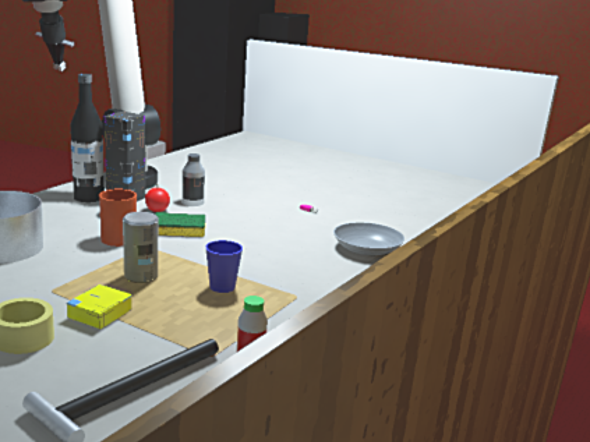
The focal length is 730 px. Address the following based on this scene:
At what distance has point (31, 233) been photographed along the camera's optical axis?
54.83 inches

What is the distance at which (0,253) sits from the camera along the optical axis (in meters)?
1.360

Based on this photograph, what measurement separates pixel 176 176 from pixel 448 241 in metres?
1.127

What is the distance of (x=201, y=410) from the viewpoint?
1.874 feet

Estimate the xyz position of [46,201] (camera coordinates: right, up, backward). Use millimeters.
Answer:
(-602, 50, -1716)

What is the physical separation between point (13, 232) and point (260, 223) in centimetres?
56.4

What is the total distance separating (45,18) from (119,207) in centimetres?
77.8

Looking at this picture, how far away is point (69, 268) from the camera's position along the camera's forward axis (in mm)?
1373

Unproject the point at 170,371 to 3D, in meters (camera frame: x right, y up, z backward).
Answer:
(-0.180, -0.220, -1.041)

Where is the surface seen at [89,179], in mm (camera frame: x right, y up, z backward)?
(-491, 102, -1710)

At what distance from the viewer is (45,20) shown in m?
1.943

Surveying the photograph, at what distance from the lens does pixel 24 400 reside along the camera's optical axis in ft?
3.043

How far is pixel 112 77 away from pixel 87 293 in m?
0.755

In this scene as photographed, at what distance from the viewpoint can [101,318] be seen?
1155 mm

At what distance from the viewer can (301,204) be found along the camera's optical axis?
70.47 inches

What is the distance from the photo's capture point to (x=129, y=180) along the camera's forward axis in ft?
5.602

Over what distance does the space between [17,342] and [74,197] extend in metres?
0.728
